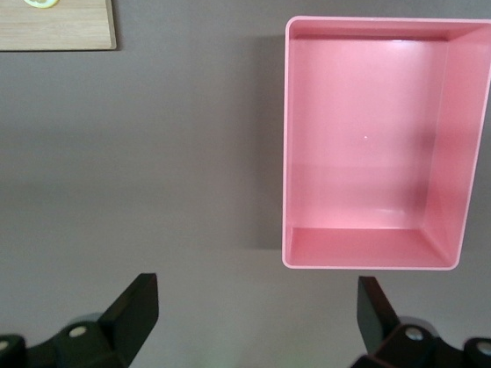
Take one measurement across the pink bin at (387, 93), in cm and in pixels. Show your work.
Actual size: about 32.2 cm
Edge pixels: (387, 267), (392, 18)
Apparent size = sqrt((392 - 387)^2 + (267 - 18)^2) = 249 px
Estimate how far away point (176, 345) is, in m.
0.625
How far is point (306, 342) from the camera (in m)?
0.621
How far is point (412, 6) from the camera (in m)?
0.465
